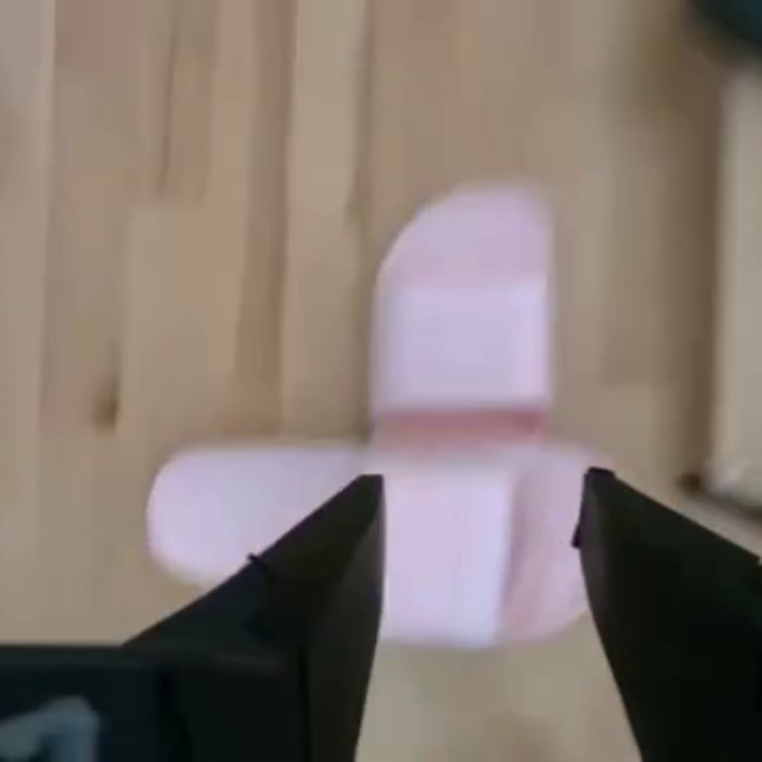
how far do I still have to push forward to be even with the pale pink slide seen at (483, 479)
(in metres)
It's 0.191 metres.
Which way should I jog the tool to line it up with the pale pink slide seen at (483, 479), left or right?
Confirmed: right.
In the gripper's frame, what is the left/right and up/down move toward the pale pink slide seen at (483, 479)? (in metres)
Move 0.022 metres to the right and 0.099 metres down.
